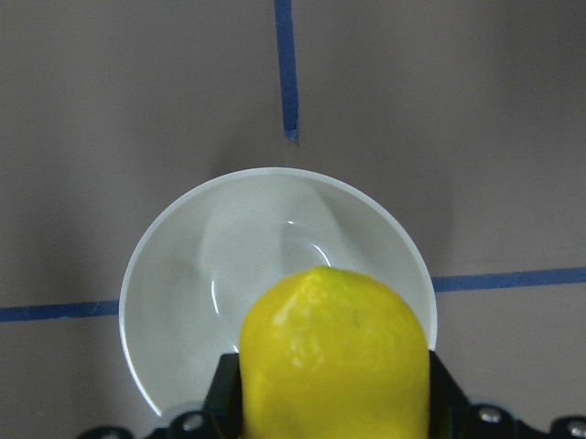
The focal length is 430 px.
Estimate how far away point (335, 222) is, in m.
0.260
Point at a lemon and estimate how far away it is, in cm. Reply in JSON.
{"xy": [334, 358], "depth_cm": 12.5}
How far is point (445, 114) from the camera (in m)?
0.251
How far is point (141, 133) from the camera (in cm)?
26.1
